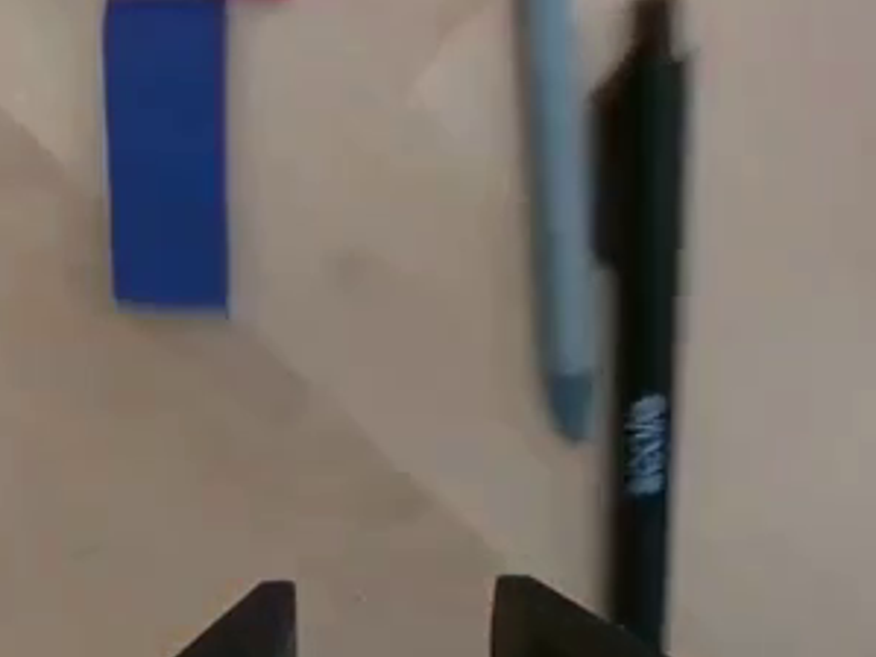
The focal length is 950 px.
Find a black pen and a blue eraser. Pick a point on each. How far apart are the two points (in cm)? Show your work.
Black pen: at (643, 95), depth ≈ 15.4 cm
Blue eraser: at (162, 33), depth ≈ 15.0 cm
Difference in the image plane ≈ 7.8 cm
Depth difference = 15.4 - 15.0 = 0.4 cm
Total distance = √(difference in the image plane² + depth difference²) = √(7.8² + 0.4²) = 7.8 cm
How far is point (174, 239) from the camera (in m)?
0.161
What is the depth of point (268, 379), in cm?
17.5
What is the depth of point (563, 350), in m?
0.171
